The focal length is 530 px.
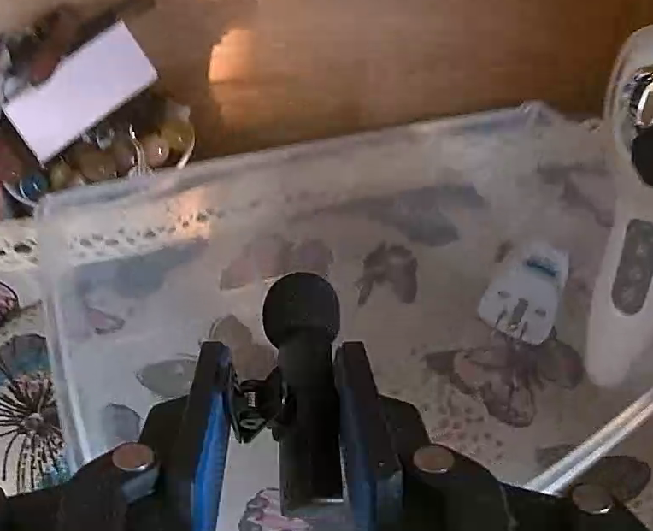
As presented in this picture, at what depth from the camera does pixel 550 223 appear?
0.305 meters

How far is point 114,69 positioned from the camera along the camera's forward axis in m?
0.214

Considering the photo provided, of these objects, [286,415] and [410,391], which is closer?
[286,415]

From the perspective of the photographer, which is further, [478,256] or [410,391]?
[478,256]

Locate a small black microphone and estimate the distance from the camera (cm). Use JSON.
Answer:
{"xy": [303, 359], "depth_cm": 12.0}

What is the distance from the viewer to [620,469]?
0.188 meters

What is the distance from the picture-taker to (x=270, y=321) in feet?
0.431

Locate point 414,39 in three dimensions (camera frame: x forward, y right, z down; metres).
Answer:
(0.347, 0.065, -0.160)

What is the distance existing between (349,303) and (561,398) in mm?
109

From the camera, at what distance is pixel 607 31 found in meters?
0.407

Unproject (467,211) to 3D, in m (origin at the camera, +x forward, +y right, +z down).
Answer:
(0.304, 0.084, -0.031)

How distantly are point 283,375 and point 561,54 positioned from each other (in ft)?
1.377

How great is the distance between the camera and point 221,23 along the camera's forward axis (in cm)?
28.7

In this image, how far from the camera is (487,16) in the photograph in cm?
35.5

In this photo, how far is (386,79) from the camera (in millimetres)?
362

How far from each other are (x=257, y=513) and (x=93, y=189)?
0.427 feet

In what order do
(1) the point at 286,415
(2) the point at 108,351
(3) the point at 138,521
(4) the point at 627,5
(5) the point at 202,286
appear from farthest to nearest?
(4) the point at 627,5
(5) the point at 202,286
(2) the point at 108,351
(1) the point at 286,415
(3) the point at 138,521

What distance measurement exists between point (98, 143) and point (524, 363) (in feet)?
0.747

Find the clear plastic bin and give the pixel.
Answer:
[81,274]
